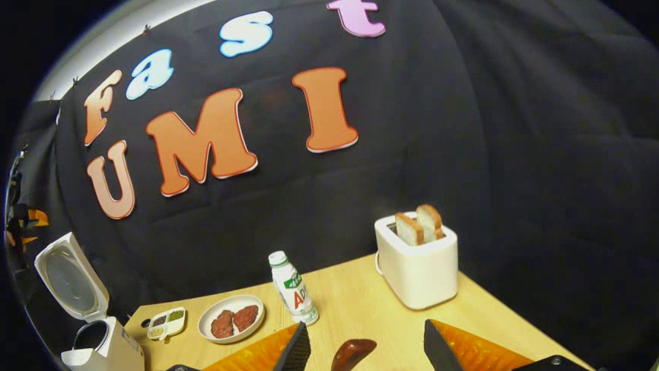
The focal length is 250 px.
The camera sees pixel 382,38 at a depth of 70 centimetres.
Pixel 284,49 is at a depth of 68 centimetres.
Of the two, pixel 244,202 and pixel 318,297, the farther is pixel 244,202.
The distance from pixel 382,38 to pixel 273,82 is 42 centimetres.
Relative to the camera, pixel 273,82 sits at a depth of 69 centimetres.
